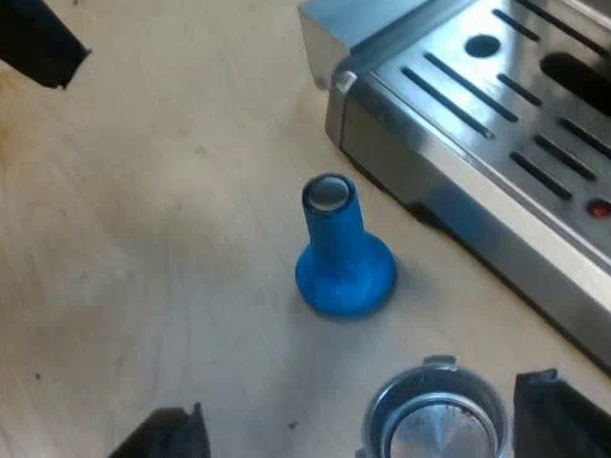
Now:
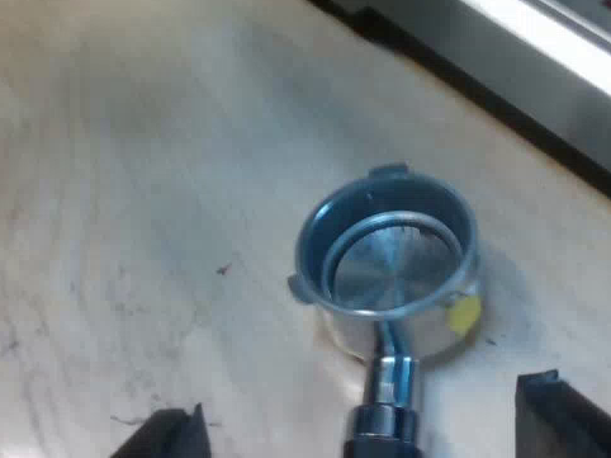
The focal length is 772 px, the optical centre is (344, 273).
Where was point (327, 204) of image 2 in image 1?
[388, 388]
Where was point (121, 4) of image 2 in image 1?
[208, 169]
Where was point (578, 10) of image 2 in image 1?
[593, 240]
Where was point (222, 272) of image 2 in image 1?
[292, 426]
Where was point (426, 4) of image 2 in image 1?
[468, 213]
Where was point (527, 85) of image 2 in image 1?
[550, 292]
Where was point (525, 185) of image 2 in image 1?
[546, 364]
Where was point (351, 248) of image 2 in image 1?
[404, 419]
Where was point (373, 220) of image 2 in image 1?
[423, 398]
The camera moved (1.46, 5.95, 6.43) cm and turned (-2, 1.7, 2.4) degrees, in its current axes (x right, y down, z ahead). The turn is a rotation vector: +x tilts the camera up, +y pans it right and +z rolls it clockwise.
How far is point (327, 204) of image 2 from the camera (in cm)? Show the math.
Match in image 1: (388, 388)
Lens distortion: small
With the camera's turn undone = (388, 388) rotated by (2, -1.7, -2.4) degrees = (369, 359)
Shift in y = 359 − 204 = 155 px
Pixels from centre = 359 − 273 = 86 px
Depth = (focal length × move down − pixels from centre × move ahead) ÷ shift = (772 × 5.95 − 86 × 6.43) ÷ 155 = (4593.4 − 552.98) ÷ 155 = 4040.42 ÷ 155 = 26.1 cm
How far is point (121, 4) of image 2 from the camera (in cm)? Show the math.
Match in image 1: (208, 169)
Lens distortion: small
With the camera's turn undone = (208, 169) rotated by (2, -1.7, -2.4) degrees = (179, 147)
Shift in y = 147 − 4 = 143 px
Pixels from centre = 147 − 273 = -126 px
Depth = (focal length × move down − pixels from centre × move ahead) ÷ shift = (772 × 5.95 − (-126) × 6.43) ÷ 143 = (4593.4 − (-810.18)) ÷ 143 = 5403.58 ÷ 143 = 37.8 cm
